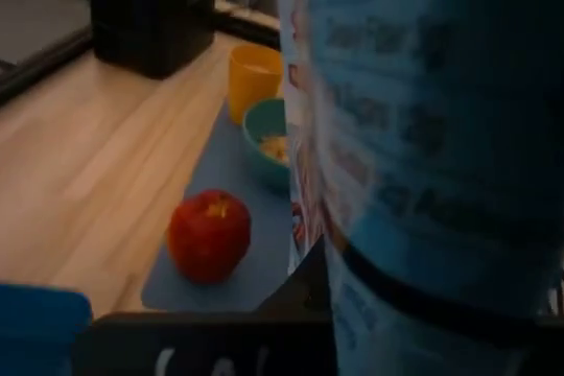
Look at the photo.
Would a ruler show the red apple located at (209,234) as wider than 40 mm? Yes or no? yes
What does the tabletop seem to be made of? The tabletop seems to be made of light-coloured wood.
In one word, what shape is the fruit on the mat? Round
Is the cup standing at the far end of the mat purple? No, it's yellow-orange.
